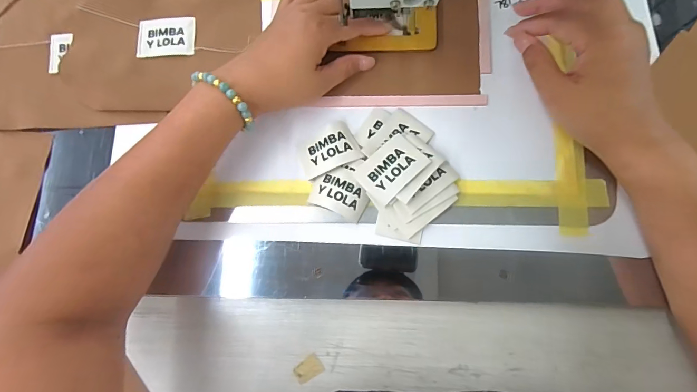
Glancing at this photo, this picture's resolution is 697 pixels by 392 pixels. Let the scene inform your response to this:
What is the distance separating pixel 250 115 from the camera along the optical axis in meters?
0.289

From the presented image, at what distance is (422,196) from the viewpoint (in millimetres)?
306

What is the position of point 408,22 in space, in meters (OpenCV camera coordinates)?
(0.058, -0.166, 0.339)

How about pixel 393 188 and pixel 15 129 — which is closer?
pixel 393 188

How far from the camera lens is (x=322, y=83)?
31.3cm

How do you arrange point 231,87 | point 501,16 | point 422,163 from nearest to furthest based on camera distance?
point 231,87 < point 422,163 < point 501,16

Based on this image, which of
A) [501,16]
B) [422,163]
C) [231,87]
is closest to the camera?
[231,87]

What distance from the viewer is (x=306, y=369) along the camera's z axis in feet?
1.035

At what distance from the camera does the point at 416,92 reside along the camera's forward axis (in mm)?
336

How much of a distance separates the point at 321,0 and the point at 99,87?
234 mm

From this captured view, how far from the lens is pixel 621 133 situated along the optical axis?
262mm

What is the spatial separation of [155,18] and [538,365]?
0.487 metres

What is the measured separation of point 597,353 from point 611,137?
0.183 m

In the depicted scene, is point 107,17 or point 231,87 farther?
point 107,17

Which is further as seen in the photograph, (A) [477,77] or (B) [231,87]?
(A) [477,77]

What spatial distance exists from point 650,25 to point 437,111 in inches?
8.44

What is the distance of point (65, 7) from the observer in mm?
367

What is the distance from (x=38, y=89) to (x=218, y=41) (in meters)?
0.182

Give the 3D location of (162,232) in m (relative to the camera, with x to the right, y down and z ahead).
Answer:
(-0.140, 0.027, 0.267)

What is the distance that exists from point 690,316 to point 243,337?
357mm

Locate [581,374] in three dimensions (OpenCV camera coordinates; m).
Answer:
(0.196, 0.151, 0.299)

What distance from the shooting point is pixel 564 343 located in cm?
30.3

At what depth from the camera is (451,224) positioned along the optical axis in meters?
0.307
